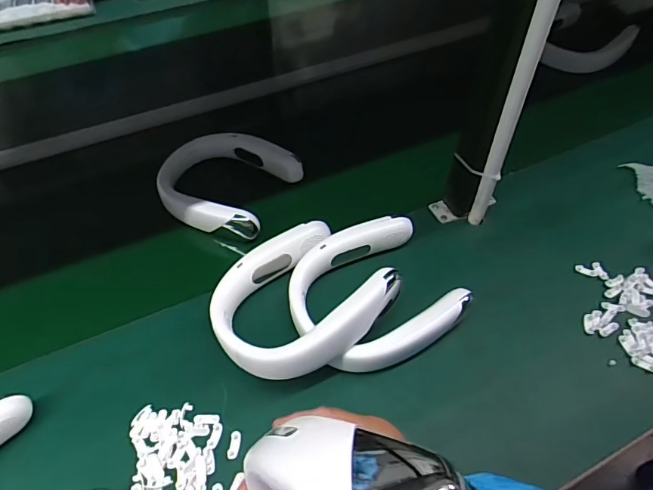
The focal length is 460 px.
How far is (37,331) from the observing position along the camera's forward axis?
27.93 inches

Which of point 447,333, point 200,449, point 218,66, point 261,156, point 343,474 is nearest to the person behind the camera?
point 343,474

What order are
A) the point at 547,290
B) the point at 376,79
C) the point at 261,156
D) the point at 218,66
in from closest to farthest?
the point at 547,290 < the point at 261,156 < the point at 376,79 < the point at 218,66

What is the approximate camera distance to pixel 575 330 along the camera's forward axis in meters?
0.65

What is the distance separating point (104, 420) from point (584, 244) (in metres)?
0.69

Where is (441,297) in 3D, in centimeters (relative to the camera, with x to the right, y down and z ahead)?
(14.7, 6.7, 58.7)

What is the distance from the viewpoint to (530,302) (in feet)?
2.44

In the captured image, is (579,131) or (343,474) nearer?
(343,474)

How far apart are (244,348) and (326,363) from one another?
97 mm

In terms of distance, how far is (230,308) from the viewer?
1.913 feet

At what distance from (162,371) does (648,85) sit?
96.5 cm

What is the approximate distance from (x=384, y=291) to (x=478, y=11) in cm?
81.8

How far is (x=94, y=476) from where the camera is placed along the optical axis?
0.51 m

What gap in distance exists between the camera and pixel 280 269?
636 millimetres

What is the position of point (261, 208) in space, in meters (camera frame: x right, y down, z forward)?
(-0.116, -0.066, 0.830)

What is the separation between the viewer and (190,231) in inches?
28.71

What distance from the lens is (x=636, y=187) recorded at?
2.518ft

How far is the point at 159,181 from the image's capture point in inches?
29.79

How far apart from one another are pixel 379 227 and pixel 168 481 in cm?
39.9

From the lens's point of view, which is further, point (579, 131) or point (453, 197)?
point (579, 131)

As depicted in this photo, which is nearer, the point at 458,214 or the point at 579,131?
the point at 458,214

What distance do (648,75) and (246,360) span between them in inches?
35.73

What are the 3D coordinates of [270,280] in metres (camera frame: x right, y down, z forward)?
(-0.076, 0.048, 0.635)
